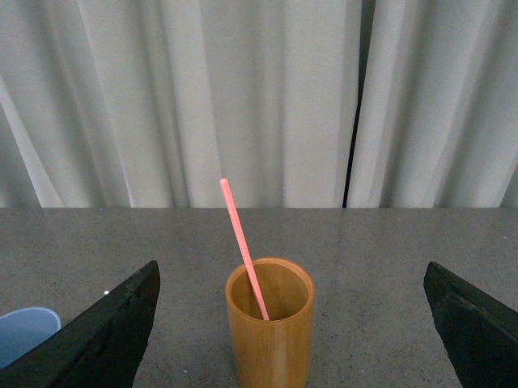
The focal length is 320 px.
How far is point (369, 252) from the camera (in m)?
0.536
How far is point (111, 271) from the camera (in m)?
0.512
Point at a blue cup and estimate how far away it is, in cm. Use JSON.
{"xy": [23, 334], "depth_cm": 30.9}
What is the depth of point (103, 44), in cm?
49.4
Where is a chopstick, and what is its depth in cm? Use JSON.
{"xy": [243, 249], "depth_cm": 31.4}
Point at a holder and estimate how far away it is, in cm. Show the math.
Pixel: (269, 331)
Opposite edges: (229, 322), (312, 322)
Size in pixels = 312 - 229 = 83 px
Actual size ≈ 7.5 cm
Depth = focal length * actual size / size in pixels = 320 * 7.5 / 83 = 28.9 cm
